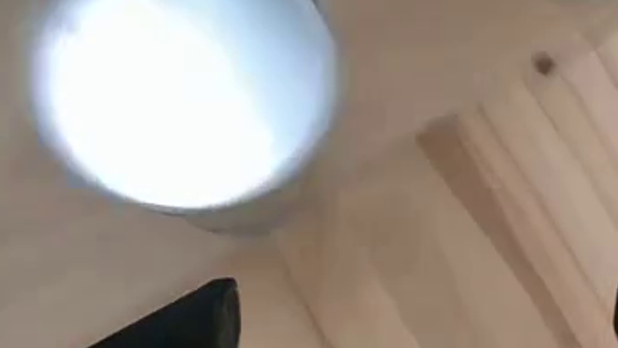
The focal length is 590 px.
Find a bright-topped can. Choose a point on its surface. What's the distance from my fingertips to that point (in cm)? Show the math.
Where the fingertips would meet: pixel (438, 299), depth ≈ 10.9 cm
Bright-topped can: pixel (183, 69), depth ≈ 13.0 cm
Forward = object depth − fingertip depth = 13.0 − 10.9 = 2.1 cm
Right of the fingertips ≈ -5.4 cm
Down from the fingertips ≈ -4.7 cm
Straight-line distance = √(forward² + right² + down²) = √(2.1² + (-5.4)² + (-4.7)²) = 7.5 cm
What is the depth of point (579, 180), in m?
0.398
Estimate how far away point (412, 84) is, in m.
0.237
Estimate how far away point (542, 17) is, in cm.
24.6
